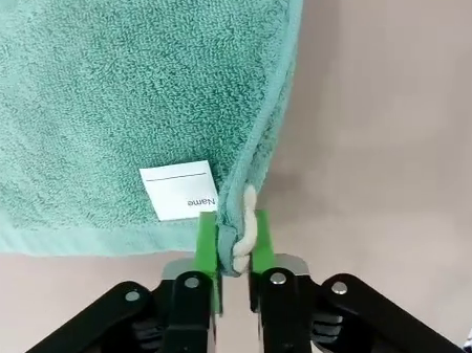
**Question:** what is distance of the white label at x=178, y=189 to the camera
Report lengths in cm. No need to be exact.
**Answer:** 16 cm.

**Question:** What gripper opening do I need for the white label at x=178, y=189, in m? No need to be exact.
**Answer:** 0.03 m.

